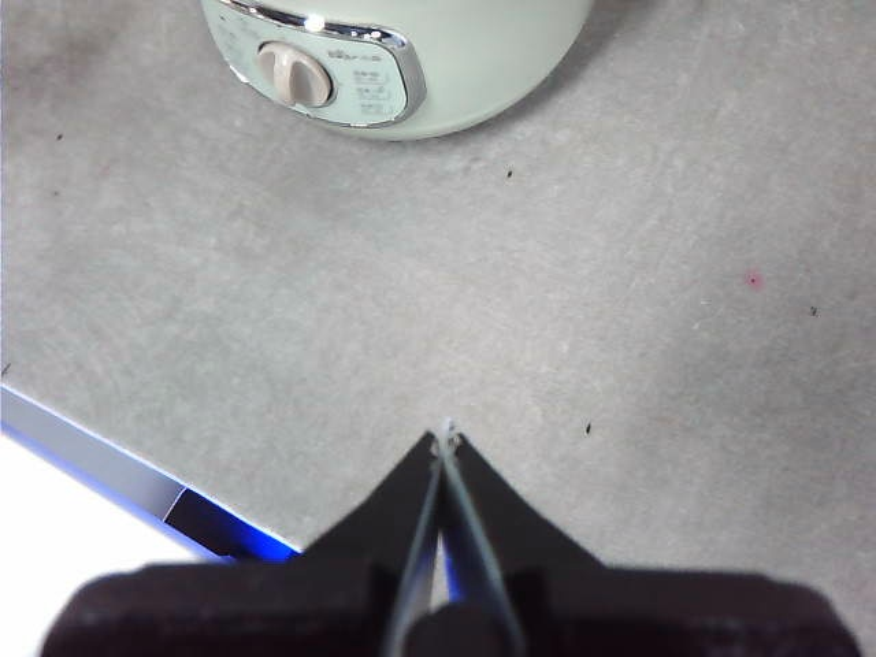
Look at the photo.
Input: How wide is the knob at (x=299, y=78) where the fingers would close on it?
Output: 0.027 m, roughly.
